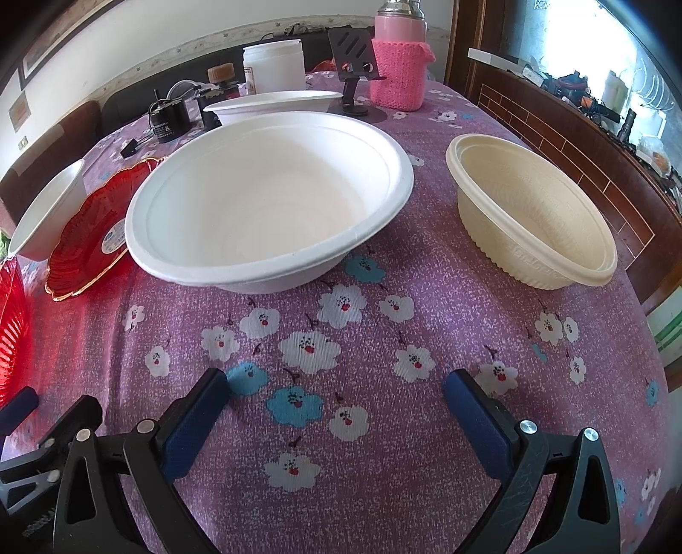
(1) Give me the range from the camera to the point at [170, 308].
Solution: 13.1 cm
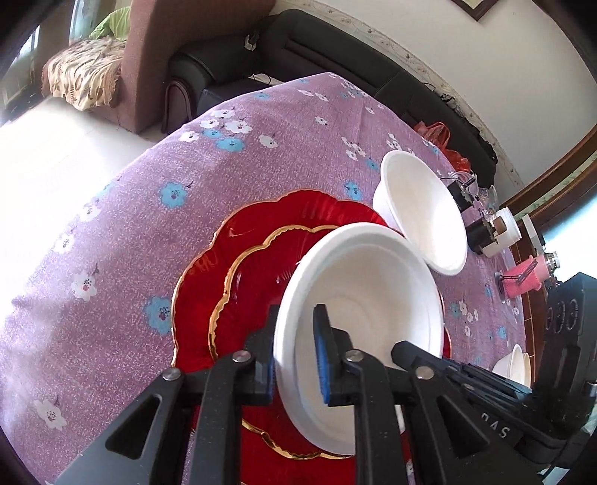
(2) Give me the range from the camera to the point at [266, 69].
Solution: 102.8 cm
